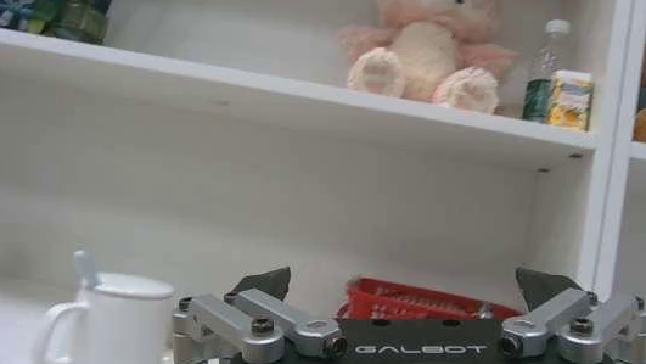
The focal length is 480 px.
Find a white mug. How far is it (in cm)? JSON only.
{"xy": [121, 317], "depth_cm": 42.9}
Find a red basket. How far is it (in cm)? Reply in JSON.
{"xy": [375, 298], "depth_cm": 56.8}
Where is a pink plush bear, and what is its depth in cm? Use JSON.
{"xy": [428, 54], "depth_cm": 64.9}
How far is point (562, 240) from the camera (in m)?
0.577
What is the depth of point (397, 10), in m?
0.700
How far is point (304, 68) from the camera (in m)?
0.807
